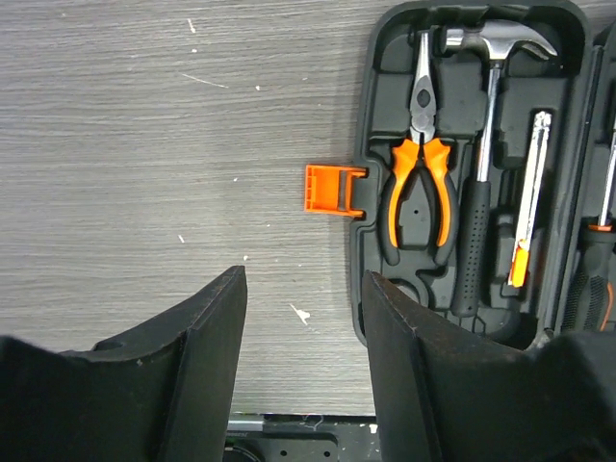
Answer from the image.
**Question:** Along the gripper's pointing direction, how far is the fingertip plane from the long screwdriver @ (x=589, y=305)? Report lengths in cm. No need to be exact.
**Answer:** The forward distance from the fingertips along the tool axis to the long screwdriver @ (x=589, y=305) is 5 centimetres.

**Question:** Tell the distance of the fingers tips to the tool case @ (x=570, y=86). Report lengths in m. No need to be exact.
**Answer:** From the end effector fingertips to the tool case @ (x=570, y=86) it is 0.23 metres.

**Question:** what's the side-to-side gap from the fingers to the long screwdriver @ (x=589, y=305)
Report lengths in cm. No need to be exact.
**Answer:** The horizontal offset in the image from the tool tip to the long screwdriver @ (x=589, y=305) is 21 centimetres to the right.

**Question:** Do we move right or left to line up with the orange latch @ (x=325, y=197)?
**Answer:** To center on the orange latch @ (x=325, y=197), the arm must translate right.

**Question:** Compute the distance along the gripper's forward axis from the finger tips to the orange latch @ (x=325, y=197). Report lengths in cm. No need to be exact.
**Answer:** Looking down the gripper's axis, the fingertips are behind the orange latch @ (x=325, y=197) by 13 centimetres.

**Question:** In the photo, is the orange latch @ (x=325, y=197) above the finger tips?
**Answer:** Yes.

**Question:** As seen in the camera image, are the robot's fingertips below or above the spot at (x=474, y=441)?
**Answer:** In the camera image, the robot's fingertips are above the spot at (x=474, y=441).

